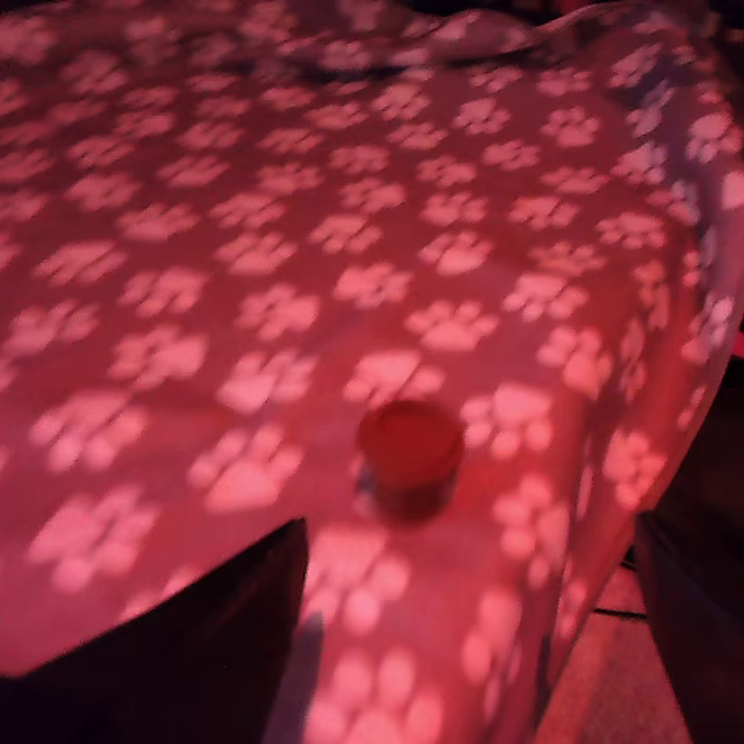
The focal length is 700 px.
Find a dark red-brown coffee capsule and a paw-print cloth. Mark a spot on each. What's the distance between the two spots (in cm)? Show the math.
Dark red-brown coffee capsule: pixel (411, 444), depth ≈ 19.1 cm
Paw-print cloth: pixel (235, 225), depth ≈ 32.6 cm
Gap in the image plane ≈ 12.4 cm
Depth gap = 32.6 − 19.1 = 13.5 cm
Distance = √(gap in the image plane² + depth gap²) = √(12.4² + 13.5²) = 18.3 cm
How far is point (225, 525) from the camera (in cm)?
20.2
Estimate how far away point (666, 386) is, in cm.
30.2
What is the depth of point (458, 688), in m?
0.175
